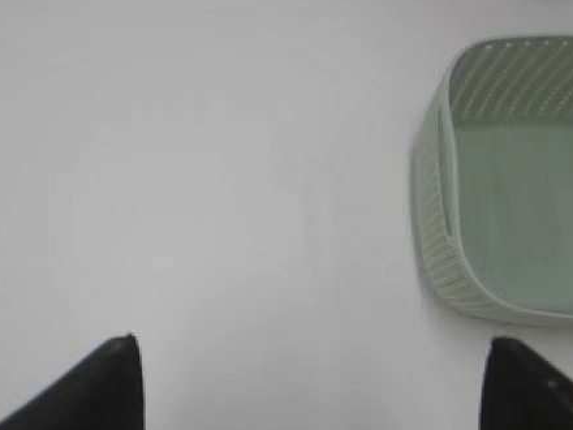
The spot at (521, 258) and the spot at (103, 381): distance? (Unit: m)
0.361 metres
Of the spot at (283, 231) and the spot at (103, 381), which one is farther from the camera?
The spot at (283, 231)
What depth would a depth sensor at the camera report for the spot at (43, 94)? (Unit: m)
0.400 metres
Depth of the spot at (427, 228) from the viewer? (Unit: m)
0.379 metres
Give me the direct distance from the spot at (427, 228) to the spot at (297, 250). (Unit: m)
0.081 metres
